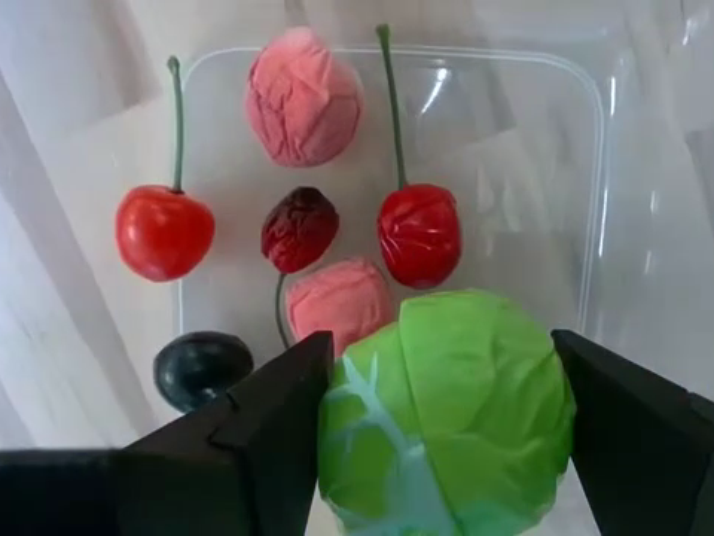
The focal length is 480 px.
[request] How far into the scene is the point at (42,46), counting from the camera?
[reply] approximately 0.15 metres
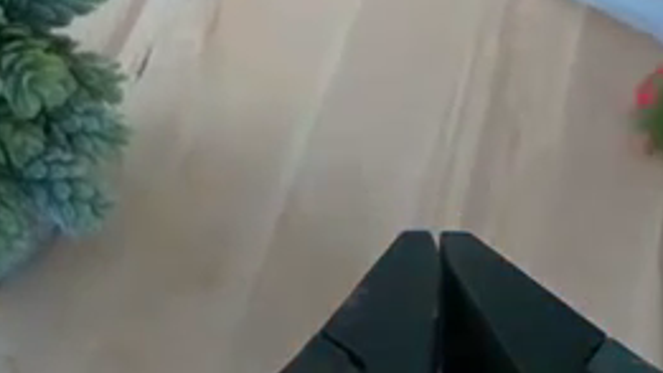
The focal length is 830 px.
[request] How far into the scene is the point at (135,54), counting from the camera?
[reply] approximately 0.34 metres
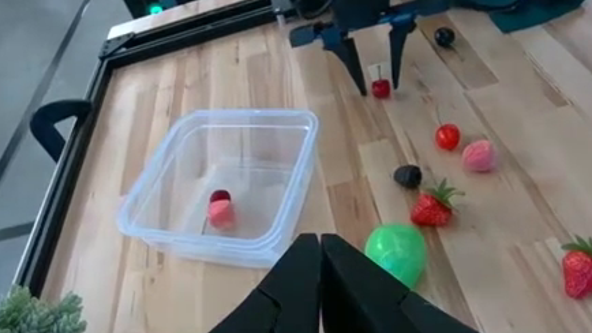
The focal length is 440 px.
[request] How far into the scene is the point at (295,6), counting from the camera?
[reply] approximately 0.72 metres
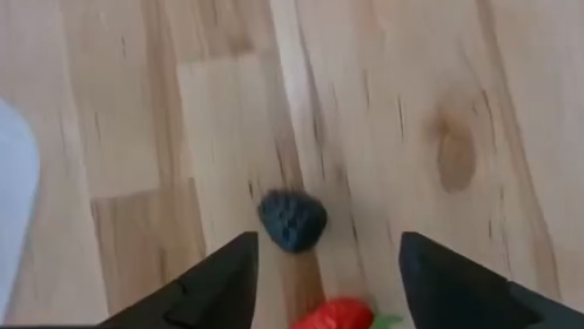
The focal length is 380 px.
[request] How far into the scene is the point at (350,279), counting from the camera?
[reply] approximately 0.16 metres
